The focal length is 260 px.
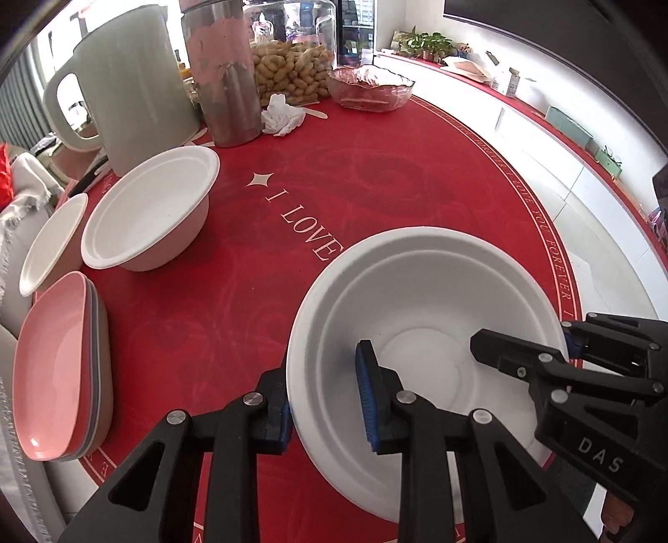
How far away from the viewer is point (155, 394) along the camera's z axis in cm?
11.9

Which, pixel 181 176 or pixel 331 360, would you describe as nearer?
pixel 331 360

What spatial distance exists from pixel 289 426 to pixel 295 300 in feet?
0.277

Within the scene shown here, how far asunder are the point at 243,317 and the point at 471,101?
1.668 metres

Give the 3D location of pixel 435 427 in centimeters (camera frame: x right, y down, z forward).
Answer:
(3.1, 4.1, 6.2)

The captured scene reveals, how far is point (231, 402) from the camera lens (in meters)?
0.075

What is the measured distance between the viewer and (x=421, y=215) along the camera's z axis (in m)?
0.184

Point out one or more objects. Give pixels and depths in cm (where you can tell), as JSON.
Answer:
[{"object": "smaller white bowl", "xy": [50, 247]}, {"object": "glass dish", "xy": [368, 87]}, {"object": "pink tumbler", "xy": [225, 70]}, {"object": "pale green kettle", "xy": [141, 75]}, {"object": "crumpled tissue", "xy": [284, 114], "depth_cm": 24.1}, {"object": "red tablecloth", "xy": [259, 292], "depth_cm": 15.3}]

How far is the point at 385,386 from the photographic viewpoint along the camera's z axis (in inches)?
3.38

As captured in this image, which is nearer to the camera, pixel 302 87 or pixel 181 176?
pixel 181 176

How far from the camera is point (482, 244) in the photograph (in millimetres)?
113

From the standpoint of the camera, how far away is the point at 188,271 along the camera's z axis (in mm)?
163

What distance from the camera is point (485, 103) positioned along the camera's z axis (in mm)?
964

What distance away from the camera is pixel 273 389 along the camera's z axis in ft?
0.277

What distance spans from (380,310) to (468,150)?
0.255 meters

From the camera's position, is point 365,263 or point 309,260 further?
point 309,260

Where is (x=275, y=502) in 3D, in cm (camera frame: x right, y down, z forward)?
(-2.6, 10.9, 9.2)

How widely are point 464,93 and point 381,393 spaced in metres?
1.697
